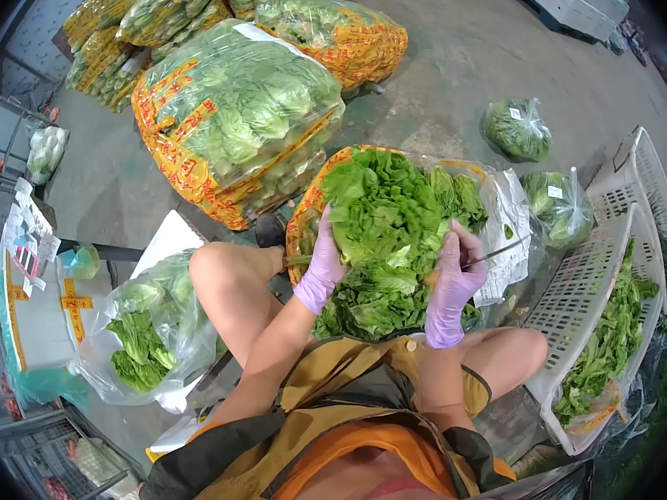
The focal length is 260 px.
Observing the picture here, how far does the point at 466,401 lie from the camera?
0.400 meters

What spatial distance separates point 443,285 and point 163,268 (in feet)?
2.178

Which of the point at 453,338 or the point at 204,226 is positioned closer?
the point at 453,338

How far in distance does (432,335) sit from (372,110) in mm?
824

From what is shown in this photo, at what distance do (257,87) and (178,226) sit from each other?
516mm

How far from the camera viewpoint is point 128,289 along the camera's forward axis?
1.760 ft

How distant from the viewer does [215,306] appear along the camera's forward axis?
0.366 m

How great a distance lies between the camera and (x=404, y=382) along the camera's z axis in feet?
1.514

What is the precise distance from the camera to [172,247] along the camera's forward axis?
0.708m

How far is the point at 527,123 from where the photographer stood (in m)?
0.617

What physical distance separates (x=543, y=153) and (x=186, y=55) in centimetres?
119.8

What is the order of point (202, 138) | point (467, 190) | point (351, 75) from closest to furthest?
point (202, 138) < point (351, 75) < point (467, 190)

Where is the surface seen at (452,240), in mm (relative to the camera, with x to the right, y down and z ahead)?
(141, -10, 280)

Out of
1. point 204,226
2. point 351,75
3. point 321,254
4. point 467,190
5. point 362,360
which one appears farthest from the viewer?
point 204,226

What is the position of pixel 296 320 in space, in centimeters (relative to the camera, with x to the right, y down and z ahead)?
(-5.6, 10.9, 38.1)

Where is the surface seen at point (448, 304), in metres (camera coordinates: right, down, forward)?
(0.140, 0.067, 0.285)

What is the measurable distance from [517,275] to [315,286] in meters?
0.692

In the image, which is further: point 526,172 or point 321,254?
point 526,172

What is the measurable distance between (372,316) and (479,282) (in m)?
0.431

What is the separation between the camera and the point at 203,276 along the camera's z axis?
36.6cm

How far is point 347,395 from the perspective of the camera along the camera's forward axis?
42.2 centimetres

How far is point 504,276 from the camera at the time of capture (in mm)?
637

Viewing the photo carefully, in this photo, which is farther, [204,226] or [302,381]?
[204,226]
